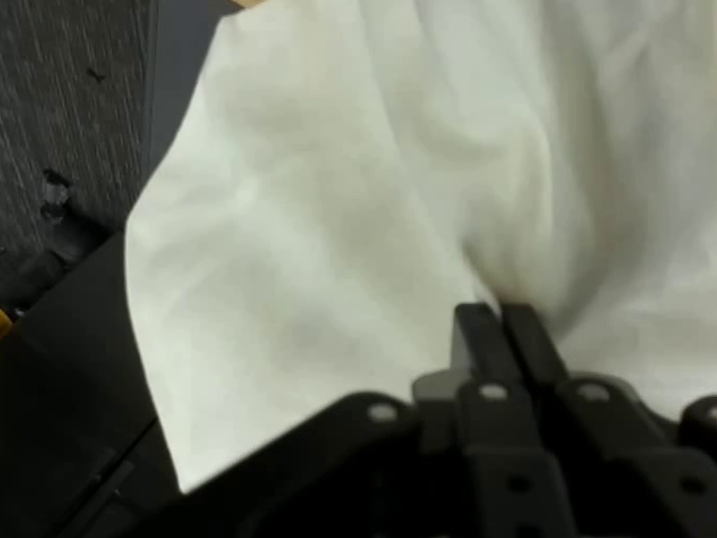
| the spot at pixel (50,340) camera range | 2.26 m. |
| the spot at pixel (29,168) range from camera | 2.72 m. |
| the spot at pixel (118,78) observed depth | 2.13 m. |
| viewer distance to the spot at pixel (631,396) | 0.13 m. |
